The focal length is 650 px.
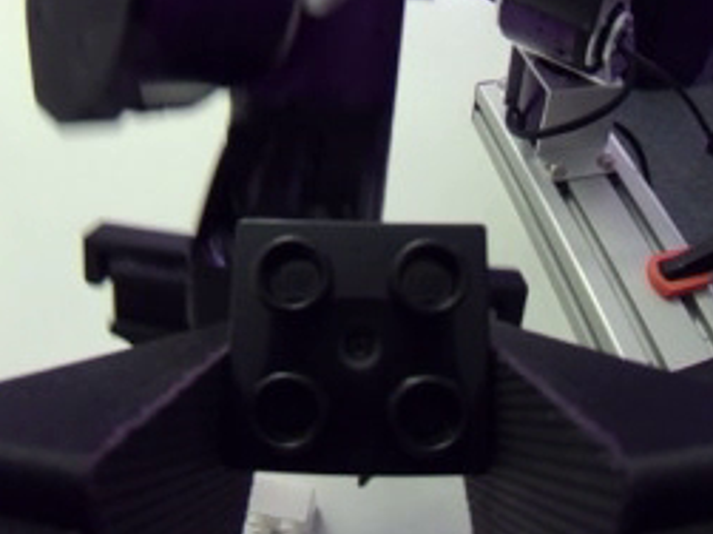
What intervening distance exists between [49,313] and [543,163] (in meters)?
0.34

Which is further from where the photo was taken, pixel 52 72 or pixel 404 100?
pixel 404 100

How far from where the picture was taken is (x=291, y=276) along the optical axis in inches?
3.44

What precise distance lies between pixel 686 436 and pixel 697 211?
1486 mm

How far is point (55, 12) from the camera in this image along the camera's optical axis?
13.8 centimetres

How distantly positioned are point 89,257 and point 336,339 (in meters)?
0.17

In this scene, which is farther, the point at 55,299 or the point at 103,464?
the point at 55,299

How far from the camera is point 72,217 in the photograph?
444mm

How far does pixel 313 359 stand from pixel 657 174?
1512 millimetres

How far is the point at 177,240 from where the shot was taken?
0.750ft

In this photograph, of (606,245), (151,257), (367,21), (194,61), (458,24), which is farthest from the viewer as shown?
(458,24)

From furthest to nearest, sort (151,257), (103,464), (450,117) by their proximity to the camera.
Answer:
(450,117) → (151,257) → (103,464)

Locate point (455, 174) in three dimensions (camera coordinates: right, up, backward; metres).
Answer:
(0.074, 0.067, -0.470)

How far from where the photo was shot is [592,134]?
1.336 feet

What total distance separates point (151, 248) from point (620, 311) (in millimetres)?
255

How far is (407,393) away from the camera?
8.9 centimetres

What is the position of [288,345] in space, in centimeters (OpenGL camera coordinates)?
(-1.0, -1.1, -9.1)

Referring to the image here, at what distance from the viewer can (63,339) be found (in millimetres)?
379

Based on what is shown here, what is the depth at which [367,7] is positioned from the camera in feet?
0.58

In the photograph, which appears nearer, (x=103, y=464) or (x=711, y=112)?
(x=103, y=464)

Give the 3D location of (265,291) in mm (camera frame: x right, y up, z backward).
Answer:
(-12, -3, -87)

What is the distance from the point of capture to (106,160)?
1.583 feet

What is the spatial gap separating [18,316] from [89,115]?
30.5 centimetres
